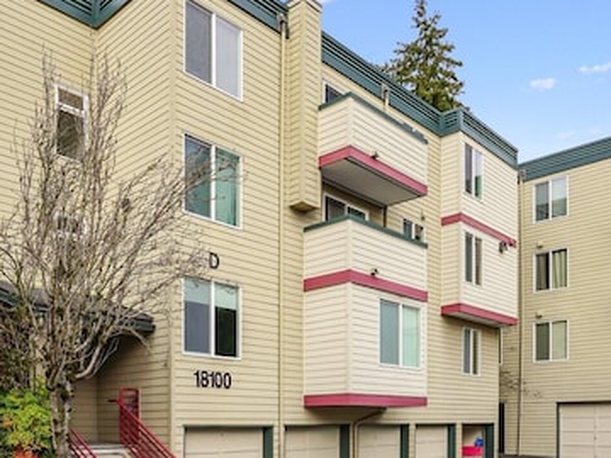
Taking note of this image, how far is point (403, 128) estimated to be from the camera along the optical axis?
1765 centimetres

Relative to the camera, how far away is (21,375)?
10098 millimetres

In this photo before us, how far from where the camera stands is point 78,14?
14.7 metres

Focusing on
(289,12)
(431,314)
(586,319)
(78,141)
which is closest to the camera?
(78,141)

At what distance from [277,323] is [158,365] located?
3.00 metres

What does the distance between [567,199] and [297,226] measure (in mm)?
15645

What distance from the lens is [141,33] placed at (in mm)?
14041

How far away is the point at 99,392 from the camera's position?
1384 centimetres

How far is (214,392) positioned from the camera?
520 inches

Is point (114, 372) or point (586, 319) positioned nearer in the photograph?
point (114, 372)

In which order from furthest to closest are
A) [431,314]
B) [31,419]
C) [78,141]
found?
[431,314] > [78,141] > [31,419]

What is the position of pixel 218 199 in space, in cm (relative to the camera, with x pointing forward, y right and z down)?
(1404, -165, -56)

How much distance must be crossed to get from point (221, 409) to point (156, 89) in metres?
5.94

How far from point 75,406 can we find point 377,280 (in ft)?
21.3

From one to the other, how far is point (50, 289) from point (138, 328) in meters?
3.25

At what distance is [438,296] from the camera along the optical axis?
808 inches

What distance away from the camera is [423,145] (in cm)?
1841

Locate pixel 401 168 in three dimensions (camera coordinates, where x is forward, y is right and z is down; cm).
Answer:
(1748, 216, -138)

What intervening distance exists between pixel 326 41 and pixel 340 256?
5.36m

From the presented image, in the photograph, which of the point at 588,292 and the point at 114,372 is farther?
the point at 588,292

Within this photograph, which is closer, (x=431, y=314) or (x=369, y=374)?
(x=369, y=374)

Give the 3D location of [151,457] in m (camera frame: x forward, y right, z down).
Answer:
(12.06, -2.51, 3.74)

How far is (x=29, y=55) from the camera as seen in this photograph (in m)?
13.4
